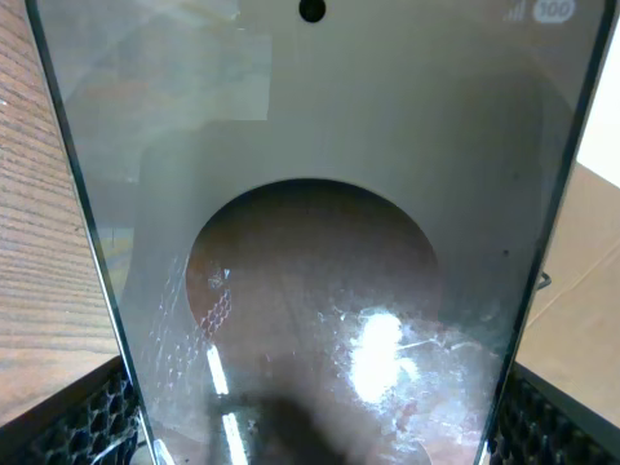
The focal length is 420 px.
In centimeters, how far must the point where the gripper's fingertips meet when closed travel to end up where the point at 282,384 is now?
1.0

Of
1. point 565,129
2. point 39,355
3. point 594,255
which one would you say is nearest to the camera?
point 565,129

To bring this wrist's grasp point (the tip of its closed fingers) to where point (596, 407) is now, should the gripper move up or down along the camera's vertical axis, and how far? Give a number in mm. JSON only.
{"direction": "down", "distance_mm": 255}

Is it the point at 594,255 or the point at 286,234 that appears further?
the point at 594,255

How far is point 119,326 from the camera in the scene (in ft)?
0.271

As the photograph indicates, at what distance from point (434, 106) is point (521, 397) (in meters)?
0.060

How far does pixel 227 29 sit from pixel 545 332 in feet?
2.709

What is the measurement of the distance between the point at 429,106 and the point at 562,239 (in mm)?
832

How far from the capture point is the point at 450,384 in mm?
85

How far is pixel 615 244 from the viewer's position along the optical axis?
72.7 cm

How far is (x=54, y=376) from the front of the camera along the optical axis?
0.245 m

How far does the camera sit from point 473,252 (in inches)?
2.90

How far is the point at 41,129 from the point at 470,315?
0.487 feet

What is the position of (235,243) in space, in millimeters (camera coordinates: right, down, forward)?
(-13, 2, 76)

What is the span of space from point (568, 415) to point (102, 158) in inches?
3.47

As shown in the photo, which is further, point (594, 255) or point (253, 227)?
point (594, 255)

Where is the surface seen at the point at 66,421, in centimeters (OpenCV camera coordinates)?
(-4.1, 3.2, 7.1)

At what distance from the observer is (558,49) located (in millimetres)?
59

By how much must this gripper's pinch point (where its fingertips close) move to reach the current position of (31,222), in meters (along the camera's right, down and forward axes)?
(-0.111, -0.038, 0.072)

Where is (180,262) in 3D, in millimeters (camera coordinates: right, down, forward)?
(-24, 6, 77)

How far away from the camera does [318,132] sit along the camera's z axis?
68 millimetres

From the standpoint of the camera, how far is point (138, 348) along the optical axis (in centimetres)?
8.4

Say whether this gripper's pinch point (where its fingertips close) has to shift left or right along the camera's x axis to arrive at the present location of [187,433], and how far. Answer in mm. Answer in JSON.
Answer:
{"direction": "left", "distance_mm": 28}

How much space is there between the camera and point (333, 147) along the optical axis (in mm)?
69

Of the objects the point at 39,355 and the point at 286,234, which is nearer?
the point at 286,234

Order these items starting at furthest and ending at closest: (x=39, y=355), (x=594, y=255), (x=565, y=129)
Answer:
(x=594, y=255)
(x=39, y=355)
(x=565, y=129)
